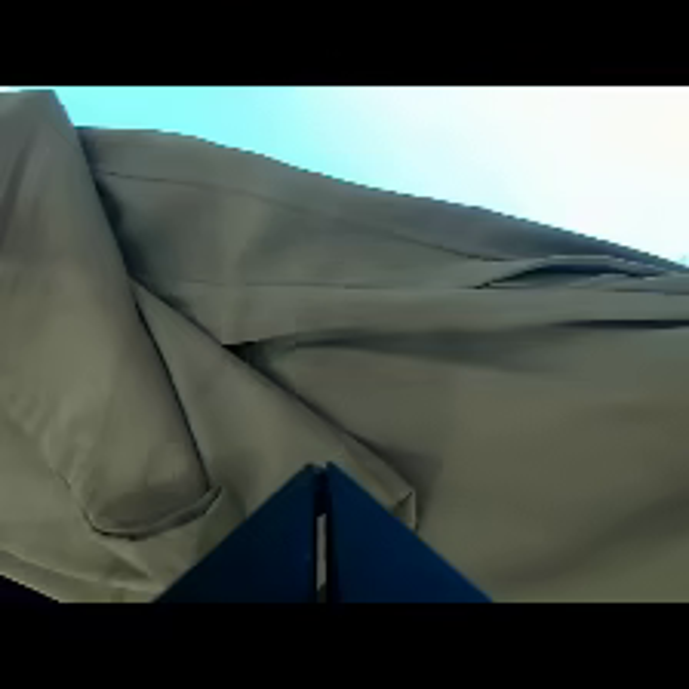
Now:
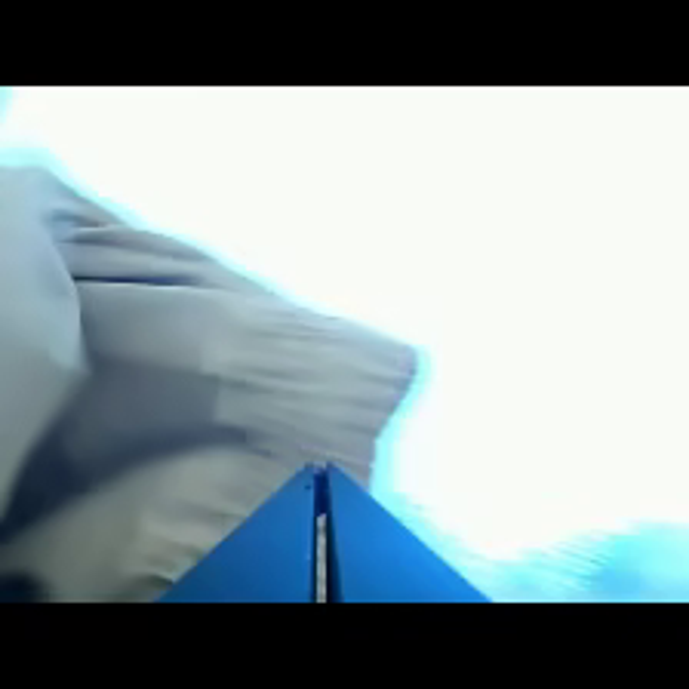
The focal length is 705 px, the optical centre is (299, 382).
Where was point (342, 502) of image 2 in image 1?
on the gripper
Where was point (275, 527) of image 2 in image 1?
on the gripper
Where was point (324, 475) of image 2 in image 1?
on the gripper
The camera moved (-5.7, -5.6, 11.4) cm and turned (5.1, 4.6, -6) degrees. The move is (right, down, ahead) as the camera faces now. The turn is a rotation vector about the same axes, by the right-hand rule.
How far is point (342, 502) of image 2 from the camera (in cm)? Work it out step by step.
Match in image 1: it moves with the camera, so can't triangulate
Depth by eye ≈ 14.0 cm
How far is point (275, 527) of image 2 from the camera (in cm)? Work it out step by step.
Match in image 1: it moves with the camera, so can't triangulate
Depth by eye ≈ 12.8 cm
